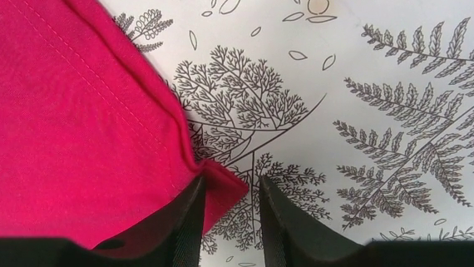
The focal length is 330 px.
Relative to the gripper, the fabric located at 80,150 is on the left.
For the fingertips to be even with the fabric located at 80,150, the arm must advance 0.019 m.
